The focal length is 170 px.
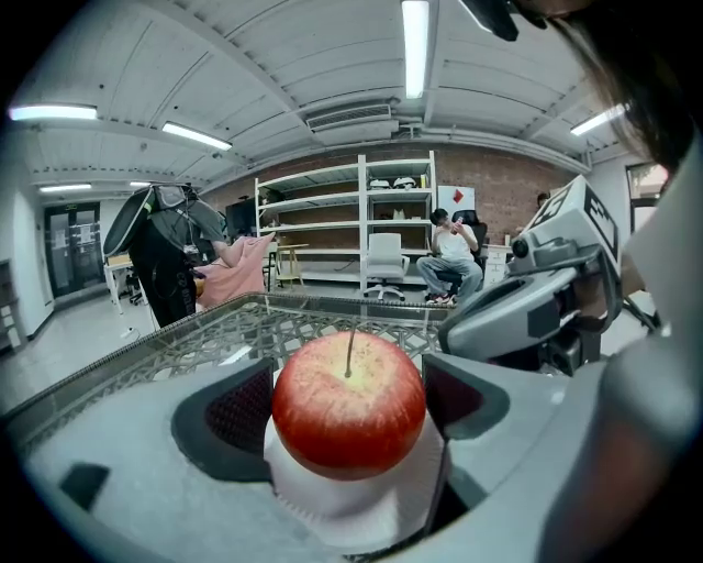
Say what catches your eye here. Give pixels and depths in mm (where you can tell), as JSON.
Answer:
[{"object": "seated person", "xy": [448, 257], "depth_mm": 1671}, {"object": "apple", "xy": [348, 405]}, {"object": "plate", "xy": [331, 500]}]

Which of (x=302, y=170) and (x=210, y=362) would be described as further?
(x=302, y=170)

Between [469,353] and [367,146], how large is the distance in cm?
365.9

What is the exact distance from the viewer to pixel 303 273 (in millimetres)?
3103

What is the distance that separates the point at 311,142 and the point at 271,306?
392.2 cm

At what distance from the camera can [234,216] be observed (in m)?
3.31

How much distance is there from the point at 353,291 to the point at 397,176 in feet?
7.02

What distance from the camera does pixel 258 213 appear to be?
2.83m

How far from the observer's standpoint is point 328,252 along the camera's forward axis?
2.77 meters

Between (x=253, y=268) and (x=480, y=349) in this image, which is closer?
(x=480, y=349)

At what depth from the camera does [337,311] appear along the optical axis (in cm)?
30.7

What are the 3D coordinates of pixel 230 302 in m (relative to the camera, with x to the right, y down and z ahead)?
(-0.271, 0.057, 0.322)

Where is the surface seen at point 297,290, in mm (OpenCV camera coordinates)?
(-869, 213, 2573)

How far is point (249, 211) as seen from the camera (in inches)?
125.99

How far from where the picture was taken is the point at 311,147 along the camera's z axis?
2881 mm

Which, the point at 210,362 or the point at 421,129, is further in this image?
the point at 421,129

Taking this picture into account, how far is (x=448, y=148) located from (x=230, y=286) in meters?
3.83

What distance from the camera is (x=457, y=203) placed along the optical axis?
79.06 inches
